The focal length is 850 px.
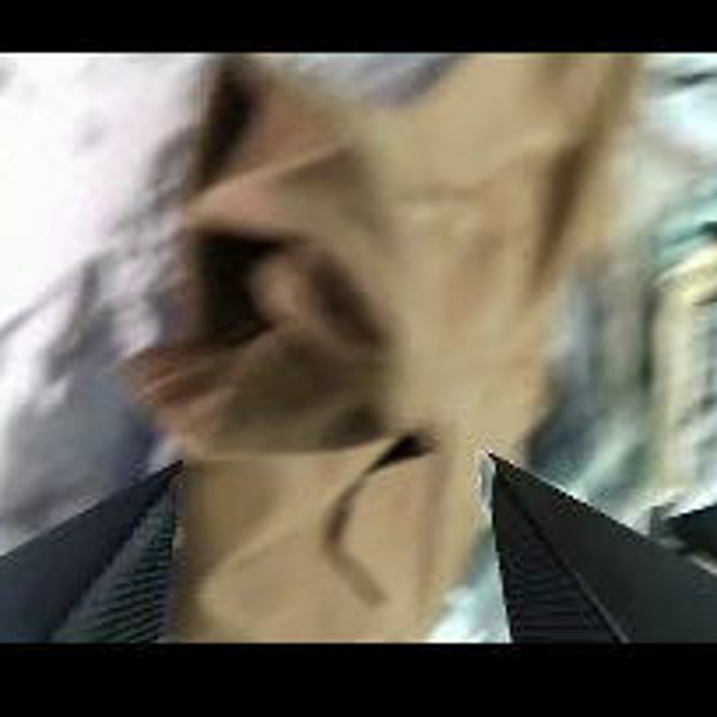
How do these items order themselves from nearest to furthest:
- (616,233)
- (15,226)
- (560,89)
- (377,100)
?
(15,226), (377,100), (560,89), (616,233)

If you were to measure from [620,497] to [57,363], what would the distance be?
2.496ft

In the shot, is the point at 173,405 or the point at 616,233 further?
the point at 616,233

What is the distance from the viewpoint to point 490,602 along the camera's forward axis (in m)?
0.609

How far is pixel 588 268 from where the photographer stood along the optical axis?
0.675 m

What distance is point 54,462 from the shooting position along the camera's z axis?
265 millimetres

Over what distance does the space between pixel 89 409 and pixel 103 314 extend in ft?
0.105

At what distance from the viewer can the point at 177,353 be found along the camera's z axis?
0.976 ft

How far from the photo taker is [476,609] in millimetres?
591

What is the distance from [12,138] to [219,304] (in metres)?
0.099

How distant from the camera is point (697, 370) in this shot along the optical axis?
887 millimetres

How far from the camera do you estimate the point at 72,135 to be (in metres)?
0.243

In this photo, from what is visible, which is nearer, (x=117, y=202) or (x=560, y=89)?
(x=117, y=202)

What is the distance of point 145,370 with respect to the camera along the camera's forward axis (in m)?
0.287

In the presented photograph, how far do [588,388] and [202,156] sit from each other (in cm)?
53.6

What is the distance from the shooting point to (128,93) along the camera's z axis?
0.256m

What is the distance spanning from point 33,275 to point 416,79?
0.222 m

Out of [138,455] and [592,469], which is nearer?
[138,455]

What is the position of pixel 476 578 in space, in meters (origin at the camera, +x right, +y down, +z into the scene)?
(0.080, 0.149, 0.575)

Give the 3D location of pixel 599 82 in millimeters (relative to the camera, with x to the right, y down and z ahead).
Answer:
(161, -185, 573)

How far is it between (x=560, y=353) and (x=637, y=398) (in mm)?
279

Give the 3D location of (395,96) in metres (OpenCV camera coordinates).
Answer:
(0.017, -0.119, 0.384)

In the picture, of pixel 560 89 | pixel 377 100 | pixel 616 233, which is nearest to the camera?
pixel 377 100
